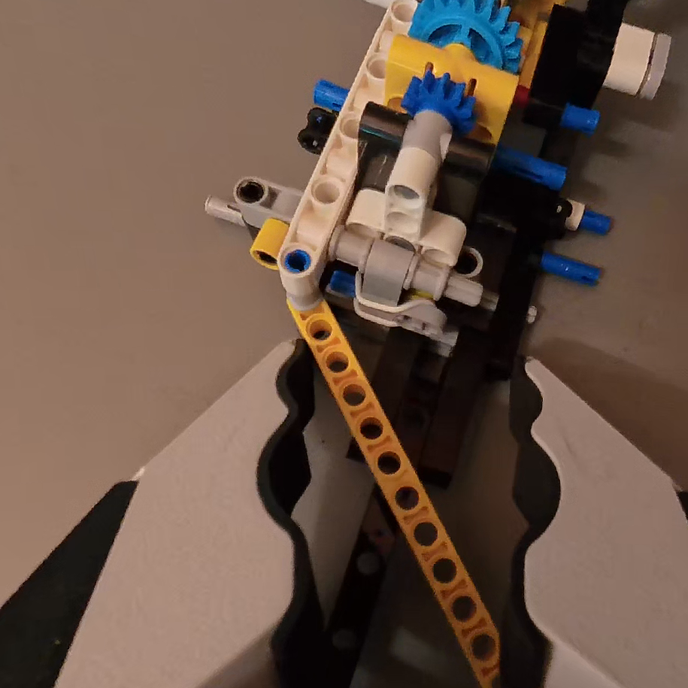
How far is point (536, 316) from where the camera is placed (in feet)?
0.51

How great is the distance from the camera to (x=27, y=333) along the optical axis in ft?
0.52

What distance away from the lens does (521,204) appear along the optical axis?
147mm

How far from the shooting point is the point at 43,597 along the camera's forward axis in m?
0.08

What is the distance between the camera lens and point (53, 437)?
15.0 centimetres

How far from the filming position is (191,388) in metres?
0.15

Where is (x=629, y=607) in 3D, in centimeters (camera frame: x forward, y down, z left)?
(6.6, 3.2, -3.5)

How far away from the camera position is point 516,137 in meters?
0.16

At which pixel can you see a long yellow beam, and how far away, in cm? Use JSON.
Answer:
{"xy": [405, 501], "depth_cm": 12.3}

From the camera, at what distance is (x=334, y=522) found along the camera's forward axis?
0.14 meters
